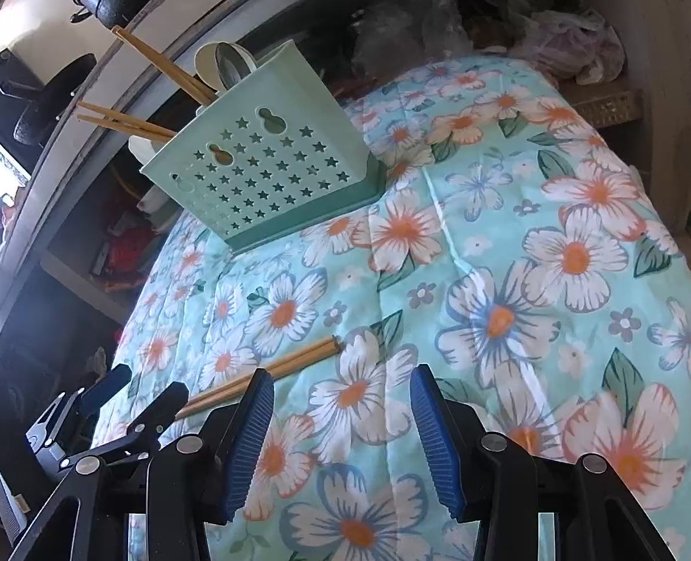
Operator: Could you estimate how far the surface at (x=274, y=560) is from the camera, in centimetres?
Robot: 14.0 centimetres.
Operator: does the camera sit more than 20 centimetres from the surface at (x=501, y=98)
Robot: Yes.
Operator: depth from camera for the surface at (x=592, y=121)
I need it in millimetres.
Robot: 415 millimetres.
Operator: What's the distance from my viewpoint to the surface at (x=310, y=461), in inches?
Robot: 6.7 inches.
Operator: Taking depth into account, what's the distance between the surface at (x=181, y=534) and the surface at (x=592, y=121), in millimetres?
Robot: 639 millimetres.
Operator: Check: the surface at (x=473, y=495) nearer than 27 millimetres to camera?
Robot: No.
